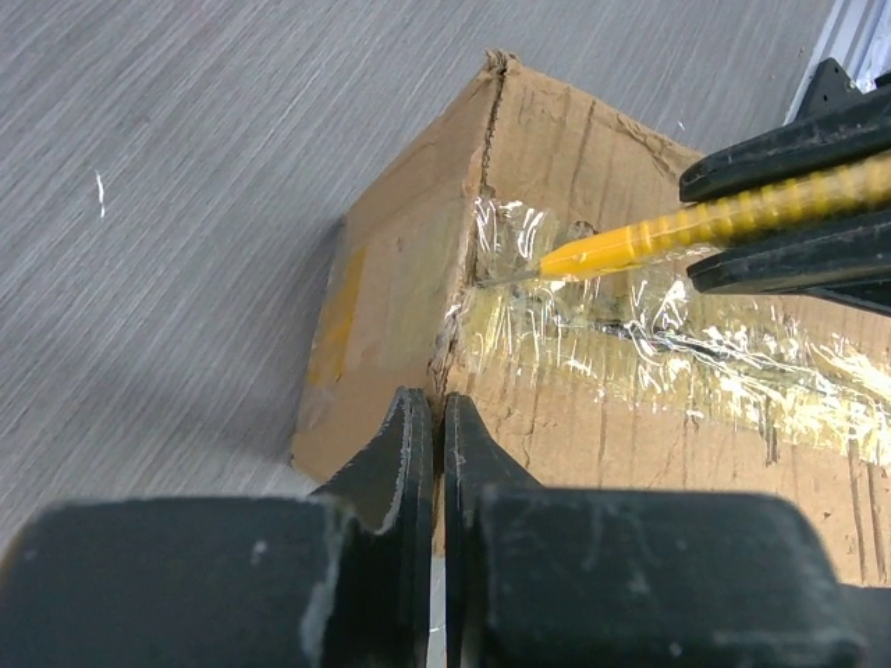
[request] I want to know the distance between the gripper fingertips and the box at [629, 379]. Reply in plain English.
[reply] My estimate: 2.5 inches.
